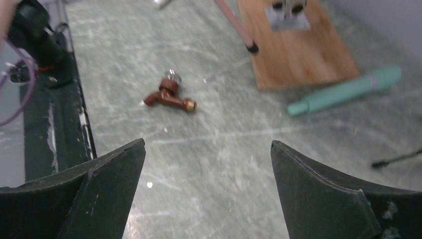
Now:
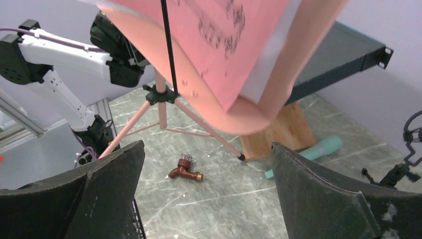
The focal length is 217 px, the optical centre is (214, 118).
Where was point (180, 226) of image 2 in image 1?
[157, 172]
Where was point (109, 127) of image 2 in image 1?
[61, 34]
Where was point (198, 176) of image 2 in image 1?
[189, 105]
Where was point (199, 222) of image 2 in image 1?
[186, 167]
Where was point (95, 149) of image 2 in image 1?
[35, 58]
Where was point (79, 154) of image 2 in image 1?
[12, 65]
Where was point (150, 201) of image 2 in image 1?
[114, 135]
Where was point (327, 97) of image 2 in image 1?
[373, 23]
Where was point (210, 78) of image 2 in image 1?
out of view
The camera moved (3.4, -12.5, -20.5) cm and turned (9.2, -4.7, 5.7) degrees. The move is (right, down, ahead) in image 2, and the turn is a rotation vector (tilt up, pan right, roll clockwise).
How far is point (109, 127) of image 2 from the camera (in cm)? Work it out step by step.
Same point in image 1: (61, 34)
Lens distortion: small
Corrected for the turn = (61, 34) rotated by (-9.2, 4.7, -5.7) degrees = (87, 88)
Shift in y = 88 - 127 = -39 px
Pixels from centre = 88 - 118 = -30 px
Depth = (focal length × move down - pixels from centre × move ahead) / shift = (217 × (-12.5) - (-30) × (-20.5)) / (-39) = (-2712.5 - 615) / (-39) = -3327.5 / (-39) = 85.3 cm
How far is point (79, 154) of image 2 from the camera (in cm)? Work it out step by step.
Same point in image 1: (12, 65)
Lens distortion: small
Corrected for the turn = (12, 65) rotated by (-9.2, 4.7, -5.7) degrees = (44, 121)
Shift in x = 44 - 79 = -35 px
Pixels from centre = 44 - 214 = -170 px
Depth = (focal length × move right - pixels from centre × move ahead) / shift = (217 × 3.4 - (-170) × (-20.5)) / (-35) = (737.8 - 3485) / (-35) = -2747.2 / (-35) = 78.5 cm
